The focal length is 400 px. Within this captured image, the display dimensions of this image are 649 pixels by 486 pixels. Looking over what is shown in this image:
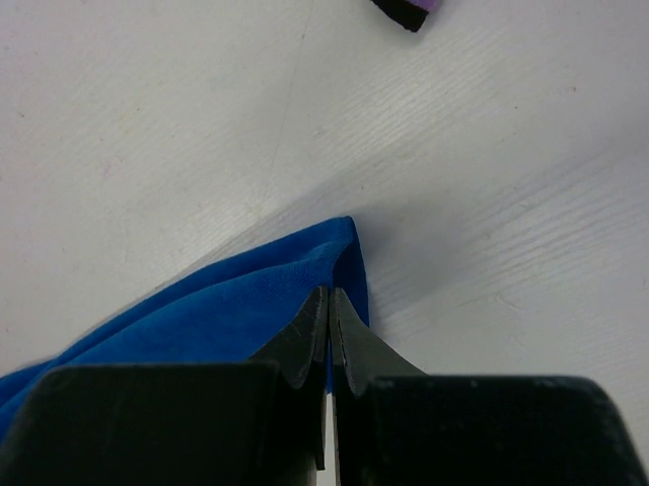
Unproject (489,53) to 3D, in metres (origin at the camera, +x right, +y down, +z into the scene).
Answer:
(0.075, -0.094, 0.189)

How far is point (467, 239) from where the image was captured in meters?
0.212

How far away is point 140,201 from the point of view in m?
0.258

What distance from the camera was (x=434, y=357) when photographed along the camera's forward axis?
0.233m

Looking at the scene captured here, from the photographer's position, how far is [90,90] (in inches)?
9.77

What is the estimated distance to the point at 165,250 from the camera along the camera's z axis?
0.860 ft

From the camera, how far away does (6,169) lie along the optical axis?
0.918 feet

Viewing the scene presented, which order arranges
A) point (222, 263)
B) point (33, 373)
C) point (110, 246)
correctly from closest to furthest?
1. point (222, 263)
2. point (110, 246)
3. point (33, 373)

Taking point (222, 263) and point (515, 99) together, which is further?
point (222, 263)

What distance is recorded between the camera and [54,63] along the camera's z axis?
0.250m

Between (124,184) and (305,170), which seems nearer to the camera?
(305,170)

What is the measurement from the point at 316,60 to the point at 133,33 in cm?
11.5

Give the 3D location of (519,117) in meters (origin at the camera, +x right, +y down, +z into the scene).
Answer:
(0.091, -0.064, 0.193)

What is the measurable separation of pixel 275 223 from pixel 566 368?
182 mm

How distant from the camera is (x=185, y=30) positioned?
0.224 meters

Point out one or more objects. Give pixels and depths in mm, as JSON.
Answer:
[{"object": "blue towel", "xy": [223, 308], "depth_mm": 247}]

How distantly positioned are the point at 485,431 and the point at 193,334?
0.257 m

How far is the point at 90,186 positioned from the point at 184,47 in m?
0.114
